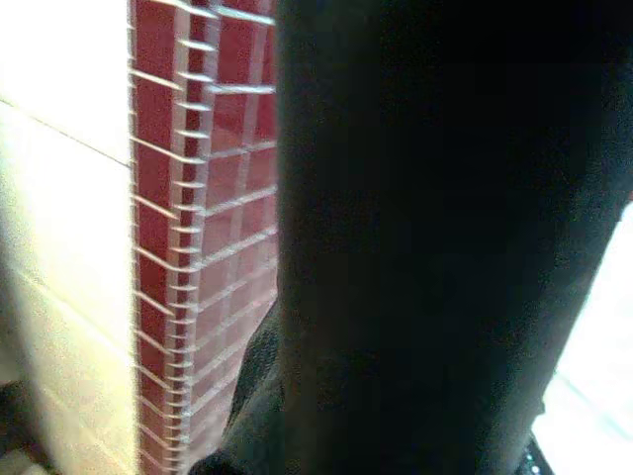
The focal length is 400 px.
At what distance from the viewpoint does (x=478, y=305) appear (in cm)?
6.1

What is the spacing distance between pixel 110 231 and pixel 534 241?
400 millimetres

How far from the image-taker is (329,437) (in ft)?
0.220

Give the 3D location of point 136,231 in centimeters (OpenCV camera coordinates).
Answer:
(-14.4, -0.2, 32.2)

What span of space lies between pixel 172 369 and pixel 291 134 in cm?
34.8

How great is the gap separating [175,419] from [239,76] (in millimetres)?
323

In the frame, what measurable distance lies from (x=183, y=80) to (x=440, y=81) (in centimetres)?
22.6

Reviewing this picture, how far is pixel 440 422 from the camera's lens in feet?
0.218

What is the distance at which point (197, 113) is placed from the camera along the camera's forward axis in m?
0.257

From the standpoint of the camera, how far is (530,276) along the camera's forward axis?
0.195 ft

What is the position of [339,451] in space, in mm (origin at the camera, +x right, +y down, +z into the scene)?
(4, 36, 67)

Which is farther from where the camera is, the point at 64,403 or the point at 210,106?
the point at 64,403

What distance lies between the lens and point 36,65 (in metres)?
0.367

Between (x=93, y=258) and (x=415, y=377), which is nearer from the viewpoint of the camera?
(x=415, y=377)

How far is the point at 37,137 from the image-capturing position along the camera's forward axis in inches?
16.09

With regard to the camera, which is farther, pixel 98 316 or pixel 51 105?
pixel 98 316

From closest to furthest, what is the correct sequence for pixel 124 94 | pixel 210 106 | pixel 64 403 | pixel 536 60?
pixel 536 60, pixel 210 106, pixel 124 94, pixel 64 403

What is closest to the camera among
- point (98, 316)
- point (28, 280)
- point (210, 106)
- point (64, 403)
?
point (210, 106)

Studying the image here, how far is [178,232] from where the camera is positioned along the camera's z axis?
0.295 metres

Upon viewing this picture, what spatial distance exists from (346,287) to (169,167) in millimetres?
245

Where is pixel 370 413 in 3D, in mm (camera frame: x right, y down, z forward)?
(9, 30, 66)

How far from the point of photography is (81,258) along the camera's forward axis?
0.437m

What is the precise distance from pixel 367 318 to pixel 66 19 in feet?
1.234
